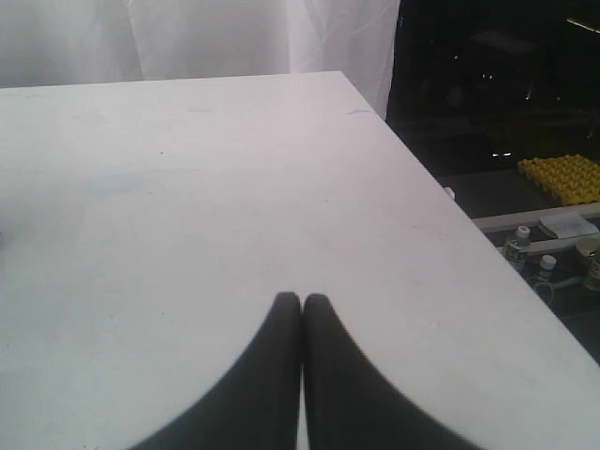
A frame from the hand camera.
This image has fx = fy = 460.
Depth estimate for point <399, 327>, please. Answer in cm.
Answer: 32.4 centimetres
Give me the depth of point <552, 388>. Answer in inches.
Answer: 11.3 inches
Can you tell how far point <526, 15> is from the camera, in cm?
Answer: 215.3 centimetres
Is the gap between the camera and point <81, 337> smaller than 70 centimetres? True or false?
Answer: True
